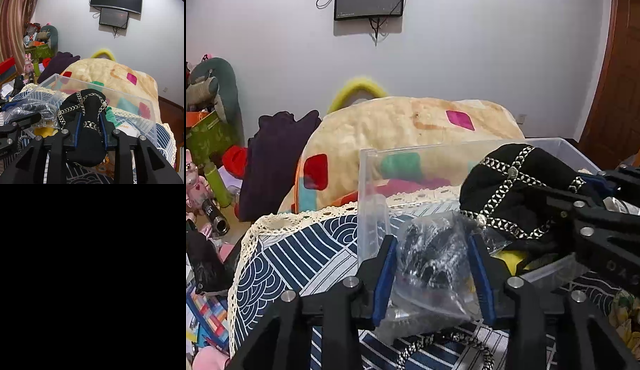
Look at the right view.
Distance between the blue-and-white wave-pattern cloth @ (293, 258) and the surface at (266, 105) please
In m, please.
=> 1.451
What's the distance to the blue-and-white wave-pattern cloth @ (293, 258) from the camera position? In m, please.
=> 0.196
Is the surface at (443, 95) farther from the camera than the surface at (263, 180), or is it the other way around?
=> surface at (443, 95)
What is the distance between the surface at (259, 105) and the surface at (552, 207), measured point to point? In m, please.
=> 1.654
